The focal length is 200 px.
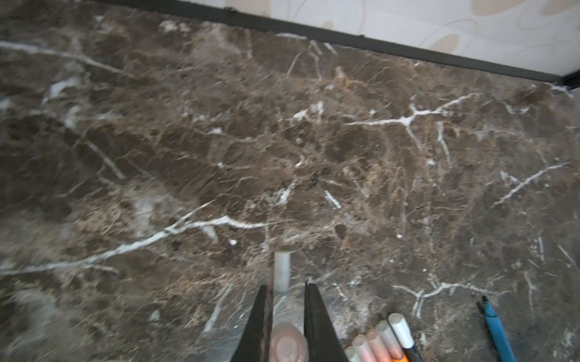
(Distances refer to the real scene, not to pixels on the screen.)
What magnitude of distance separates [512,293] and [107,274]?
0.524 m

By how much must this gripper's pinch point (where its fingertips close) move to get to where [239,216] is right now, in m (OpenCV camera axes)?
(-0.049, -0.017, 0.109)

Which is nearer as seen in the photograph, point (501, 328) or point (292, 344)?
point (292, 344)

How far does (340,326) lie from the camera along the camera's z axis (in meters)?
0.223

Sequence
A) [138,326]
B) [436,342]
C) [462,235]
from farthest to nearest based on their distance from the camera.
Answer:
1. [462,235]
2. [436,342]
3. [138,326]

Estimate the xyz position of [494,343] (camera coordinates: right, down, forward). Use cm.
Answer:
(29.4, 21.7, 28.7)

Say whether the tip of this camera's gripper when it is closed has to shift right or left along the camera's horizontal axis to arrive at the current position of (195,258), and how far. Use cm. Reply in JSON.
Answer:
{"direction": "left", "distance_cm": 8.5}

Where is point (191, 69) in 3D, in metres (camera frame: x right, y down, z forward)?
(-0.098, -0.106, 0.207)

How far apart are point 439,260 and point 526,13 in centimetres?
37.7

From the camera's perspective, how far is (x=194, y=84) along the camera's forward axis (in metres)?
0.206

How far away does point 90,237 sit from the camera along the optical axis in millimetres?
166

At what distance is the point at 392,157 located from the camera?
0.273 m

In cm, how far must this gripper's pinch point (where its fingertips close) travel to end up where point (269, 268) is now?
11.8

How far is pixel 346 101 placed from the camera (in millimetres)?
261

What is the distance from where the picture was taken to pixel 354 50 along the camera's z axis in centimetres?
27.6

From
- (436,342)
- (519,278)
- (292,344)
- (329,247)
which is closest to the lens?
(292,344)

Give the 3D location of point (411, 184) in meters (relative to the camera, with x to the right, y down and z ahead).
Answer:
(0.170, 0.005, 0.278)

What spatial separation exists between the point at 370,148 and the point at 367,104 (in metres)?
0.057

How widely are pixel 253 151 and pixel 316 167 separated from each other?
75 millimetres

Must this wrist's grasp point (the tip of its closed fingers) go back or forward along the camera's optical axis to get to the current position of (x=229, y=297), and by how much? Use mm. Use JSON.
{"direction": "forward", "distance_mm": 97}

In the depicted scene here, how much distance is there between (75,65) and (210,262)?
20.2 centimetres

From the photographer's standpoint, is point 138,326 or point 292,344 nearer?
point 292,344

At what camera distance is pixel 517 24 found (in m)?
0.327

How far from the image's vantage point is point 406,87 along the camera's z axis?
298 mm

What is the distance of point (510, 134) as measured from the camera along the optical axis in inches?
14.24

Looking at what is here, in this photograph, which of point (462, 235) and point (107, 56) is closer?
point (107, 56)

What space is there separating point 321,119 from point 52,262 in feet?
0.900
